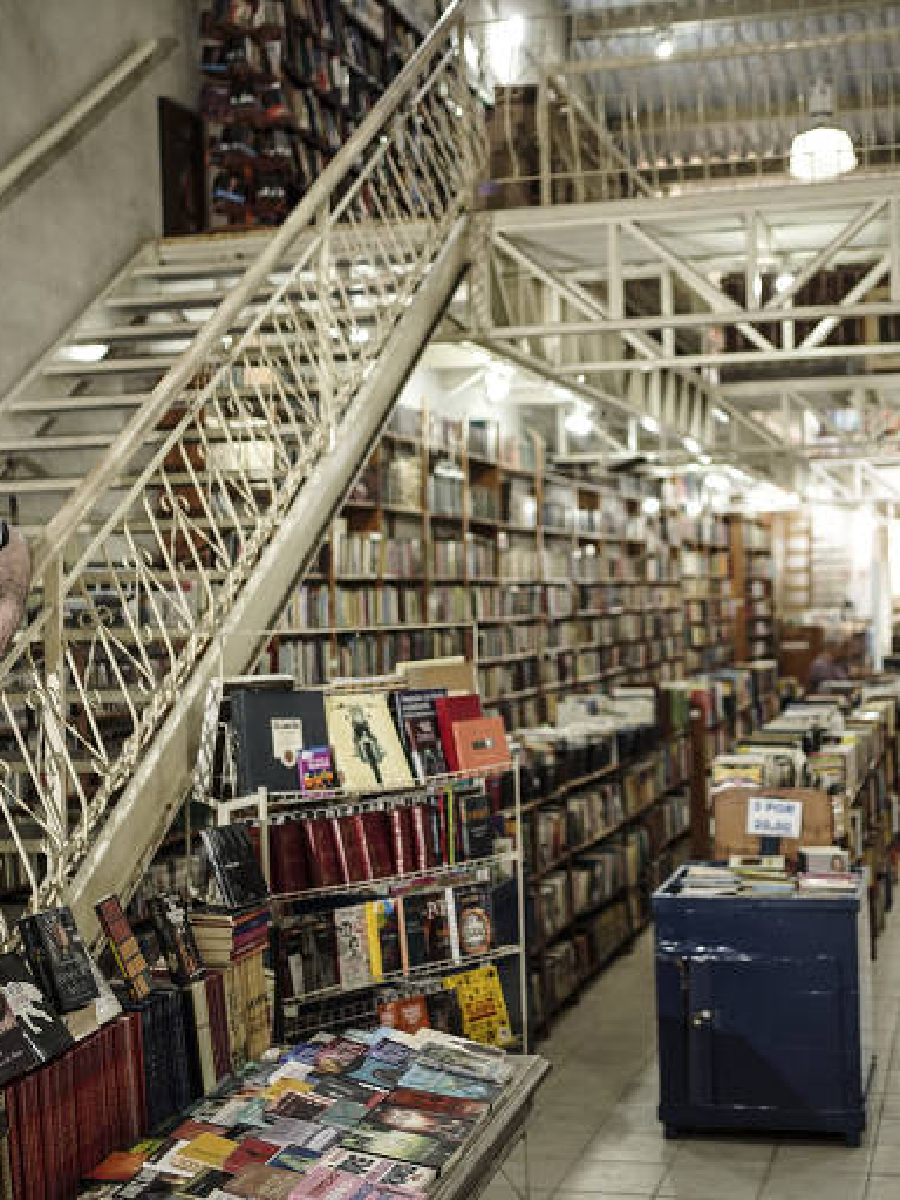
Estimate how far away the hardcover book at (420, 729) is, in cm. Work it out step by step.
Edge pixels: (419, 689), (423, 780)
True span ≈ 27.8 cm
Span in the image = √((423 - 419)² + (780 - 689)²) = 91 px
Focal length ≈ 1450 px
Depth = focal length × true span / span in the image = 1450 × 27.8 / 91 = 443.0 cm
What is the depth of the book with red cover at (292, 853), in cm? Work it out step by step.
Edge pixels: (286, 822), (292, 893)
True span ≈ 20.6 cm
Span in the image = √((292 - 286)² + (893 - 822)²) = 71 px
Depth = focal length × true span / span in the image = 1450 × 20.6 / 71 = 420.7 cm
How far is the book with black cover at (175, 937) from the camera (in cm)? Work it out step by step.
Edge pixels: (166, 893), (187, 980)
True span ≈ 20.5 cm
Span in the image = √((187 - 166)² + (980 - 893)²) = 89 px
Depth = focal length × true span / span in the image = 1450 × 20.5 / 89 = 334.0 cm
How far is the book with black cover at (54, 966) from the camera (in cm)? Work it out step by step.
Edge pixels: (40, 911), (79, 1010)
True span ≈ 21.1 cm
Span in the image = √((79 - 40)² + (1010 - 911)²) = 106 px
Depth = focal length × true span / span in the image = 1450 × 21.1 / 106 = 288.6 cm
